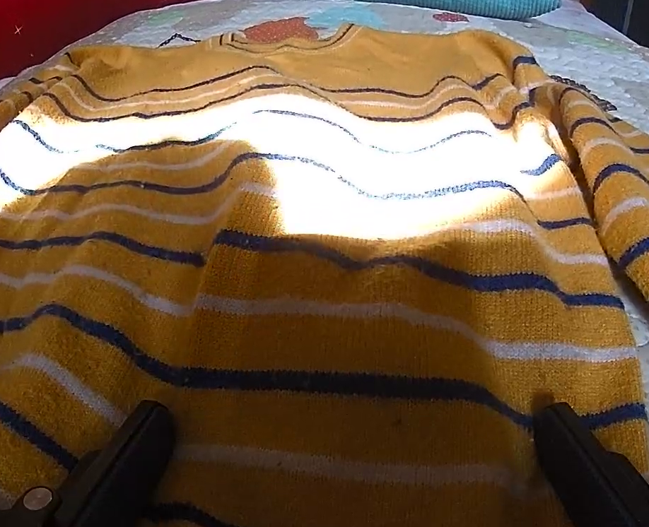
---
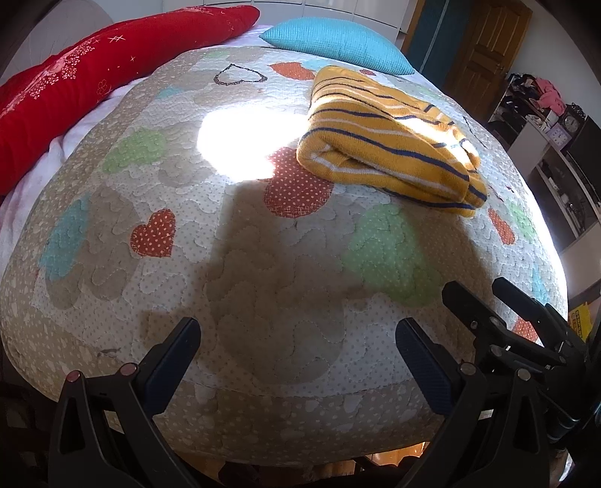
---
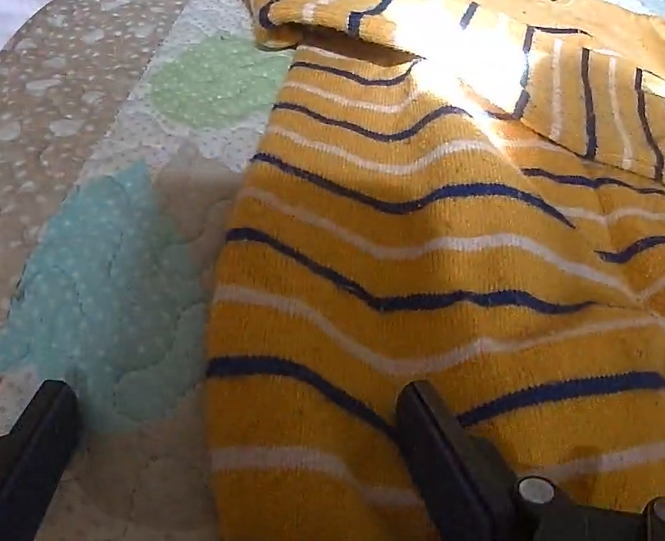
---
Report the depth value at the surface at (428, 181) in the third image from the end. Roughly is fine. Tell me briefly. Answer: The depth is 16 centimeters.
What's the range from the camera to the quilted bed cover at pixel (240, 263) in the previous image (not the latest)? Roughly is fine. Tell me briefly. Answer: About 15 centimeters.
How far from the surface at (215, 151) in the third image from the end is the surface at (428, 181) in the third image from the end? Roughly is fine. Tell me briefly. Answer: roughly 10 centimeters
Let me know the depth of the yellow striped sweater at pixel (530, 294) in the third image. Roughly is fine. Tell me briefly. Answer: Somewhere near 14 centimeters.
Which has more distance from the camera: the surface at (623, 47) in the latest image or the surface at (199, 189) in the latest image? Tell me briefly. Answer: The surface at (623, 47) in the latest image is the more distant one.
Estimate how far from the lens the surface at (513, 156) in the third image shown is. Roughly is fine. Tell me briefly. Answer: It's 21 centimeters away.
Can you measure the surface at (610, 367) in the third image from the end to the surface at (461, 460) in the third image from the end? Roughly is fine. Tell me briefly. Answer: Straight line: 6 centimeters.
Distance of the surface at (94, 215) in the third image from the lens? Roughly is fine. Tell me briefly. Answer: About 15 centimeters from the camera.
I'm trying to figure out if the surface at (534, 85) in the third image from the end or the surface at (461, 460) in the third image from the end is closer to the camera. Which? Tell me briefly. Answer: The surface at (461, 460) in the third image from the end, it seems.
